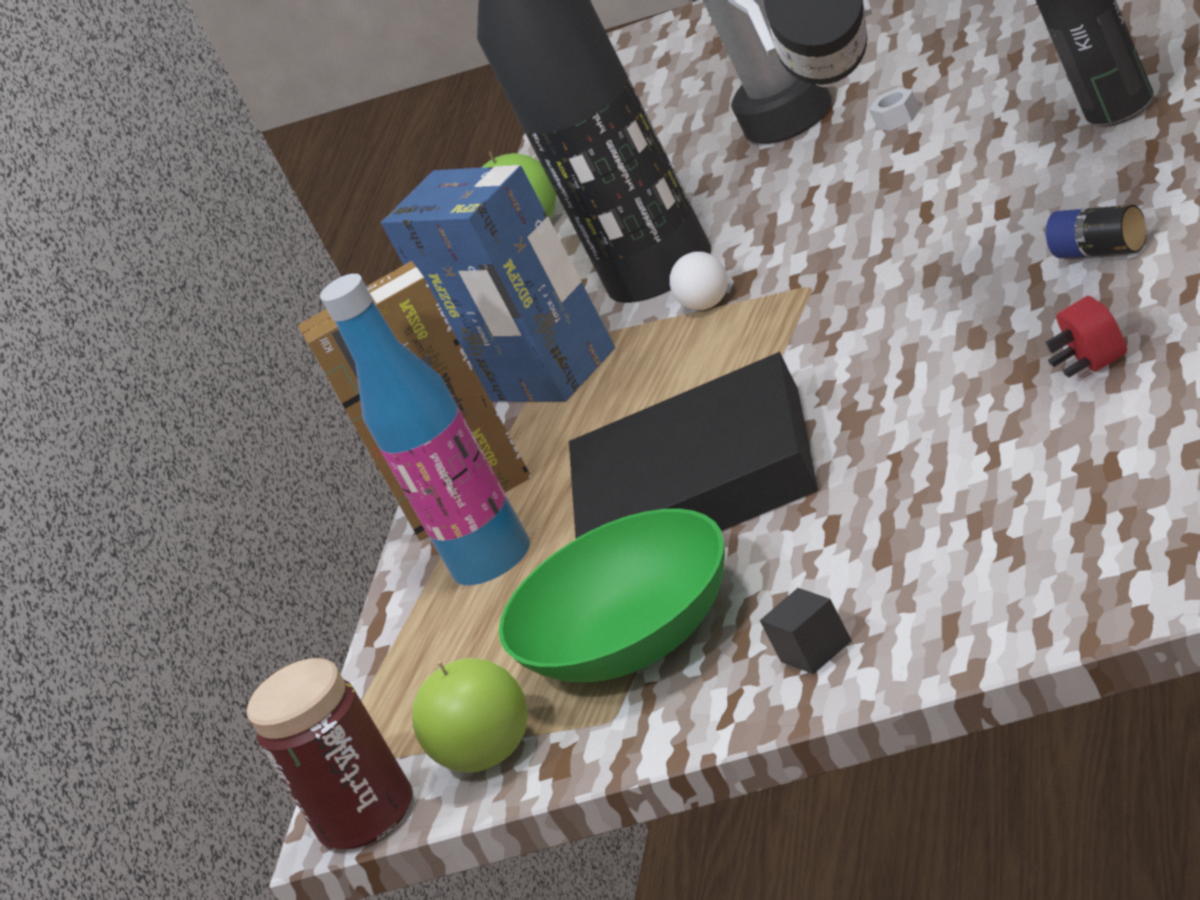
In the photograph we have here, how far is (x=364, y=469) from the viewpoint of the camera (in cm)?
320.1

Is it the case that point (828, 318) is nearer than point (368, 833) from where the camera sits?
No

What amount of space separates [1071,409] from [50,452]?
866 mm

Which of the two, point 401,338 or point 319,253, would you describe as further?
point 319,253

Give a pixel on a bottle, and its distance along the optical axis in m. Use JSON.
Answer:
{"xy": [427, 444], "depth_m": 2.294}

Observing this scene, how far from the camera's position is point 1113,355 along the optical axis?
2.214 meters

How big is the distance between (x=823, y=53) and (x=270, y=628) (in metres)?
0.999

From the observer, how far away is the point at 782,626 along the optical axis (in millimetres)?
2071

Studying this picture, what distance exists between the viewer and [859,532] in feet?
7.180

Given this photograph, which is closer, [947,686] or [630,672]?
[947,686]

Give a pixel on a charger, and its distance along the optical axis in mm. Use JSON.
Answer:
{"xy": [1086, 337], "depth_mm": 2203}

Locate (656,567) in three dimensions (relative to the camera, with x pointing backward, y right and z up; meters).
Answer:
(-2.236, 0.037, -0.077)

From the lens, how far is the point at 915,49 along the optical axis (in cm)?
276.4

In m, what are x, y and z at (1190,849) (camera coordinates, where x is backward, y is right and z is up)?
(-3.190, 0.549, -0.372)

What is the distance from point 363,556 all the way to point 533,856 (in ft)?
1.209

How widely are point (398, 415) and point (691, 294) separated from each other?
0.323 m

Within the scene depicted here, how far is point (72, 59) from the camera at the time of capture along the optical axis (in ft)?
9.489

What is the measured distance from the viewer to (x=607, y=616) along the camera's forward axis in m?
2.229

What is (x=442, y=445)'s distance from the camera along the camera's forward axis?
229.8 cm
